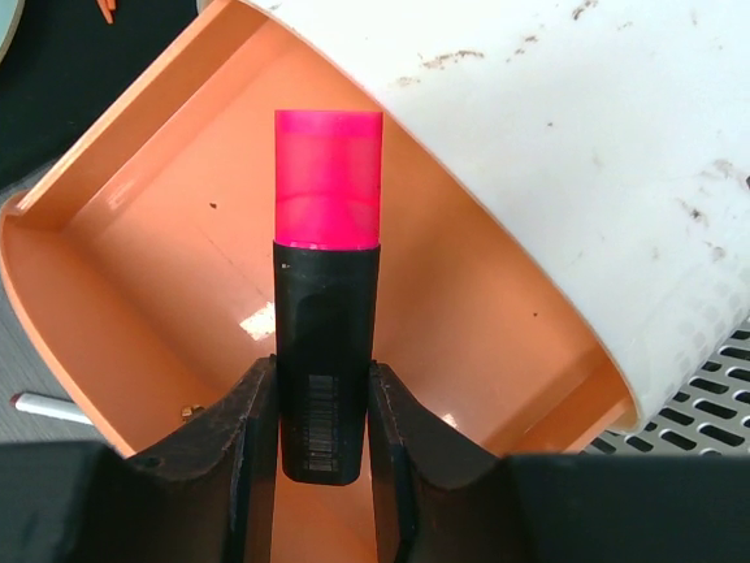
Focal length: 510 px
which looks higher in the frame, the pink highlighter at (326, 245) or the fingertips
the pink highlighter at (326, 245)
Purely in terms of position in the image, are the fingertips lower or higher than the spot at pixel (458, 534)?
higher
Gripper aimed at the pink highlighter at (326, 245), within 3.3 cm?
no
